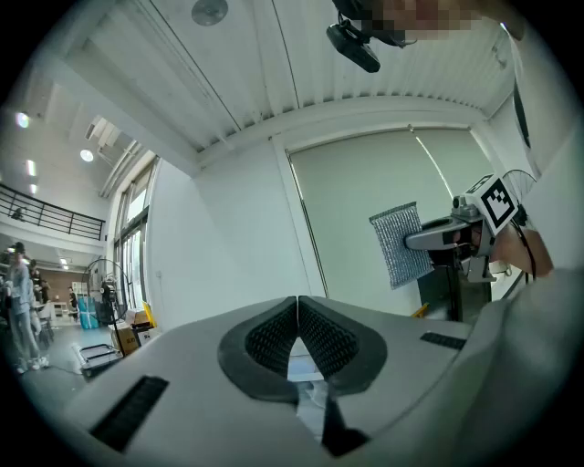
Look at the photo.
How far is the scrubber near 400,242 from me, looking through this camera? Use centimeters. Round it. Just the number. 20
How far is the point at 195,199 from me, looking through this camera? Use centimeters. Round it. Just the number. 141
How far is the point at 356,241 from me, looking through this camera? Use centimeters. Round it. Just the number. 121
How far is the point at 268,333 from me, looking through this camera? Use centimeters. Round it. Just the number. 7
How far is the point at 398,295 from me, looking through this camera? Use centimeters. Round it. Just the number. 106
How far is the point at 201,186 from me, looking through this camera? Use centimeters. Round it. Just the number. 143
